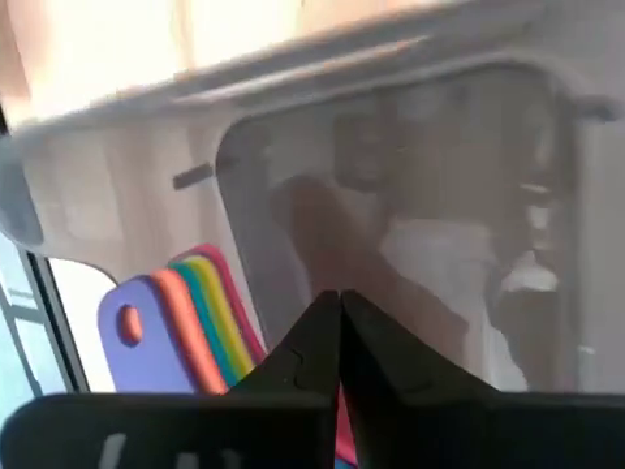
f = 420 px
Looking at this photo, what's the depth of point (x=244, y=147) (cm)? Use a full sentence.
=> The distance from the camera to point (x=244, y=147) is 15.7 cm.
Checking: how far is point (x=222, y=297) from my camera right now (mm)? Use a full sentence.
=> In this image, the depth of point (x=222, y=297) is roughly 113 mm.
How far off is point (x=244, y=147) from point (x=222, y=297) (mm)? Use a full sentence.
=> The straight-line distance between point (x=222, y=297) and point (x=244, y=147) is 66 mm.
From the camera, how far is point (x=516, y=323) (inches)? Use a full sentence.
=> Point (x=516, y=323) has a depth from the camera of 5.8 in.
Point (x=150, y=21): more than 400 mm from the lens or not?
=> no
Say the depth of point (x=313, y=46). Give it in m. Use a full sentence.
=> The distance between the lens and point (x=313, y=46) is 0.136 m.
